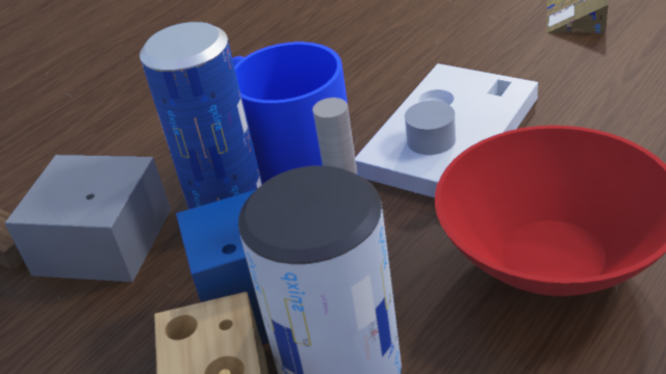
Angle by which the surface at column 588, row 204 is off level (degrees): 47
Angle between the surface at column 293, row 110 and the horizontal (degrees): 90
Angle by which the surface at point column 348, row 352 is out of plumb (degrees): 0
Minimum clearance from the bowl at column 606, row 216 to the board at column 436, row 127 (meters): 0.021
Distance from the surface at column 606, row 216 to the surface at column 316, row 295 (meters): 0.223
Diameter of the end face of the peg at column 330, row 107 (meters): 0.018
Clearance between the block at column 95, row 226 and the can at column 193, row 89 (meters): 0.017
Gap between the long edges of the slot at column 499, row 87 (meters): 0.012
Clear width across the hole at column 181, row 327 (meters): 0.017
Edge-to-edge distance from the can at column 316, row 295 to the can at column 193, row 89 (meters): 0.109
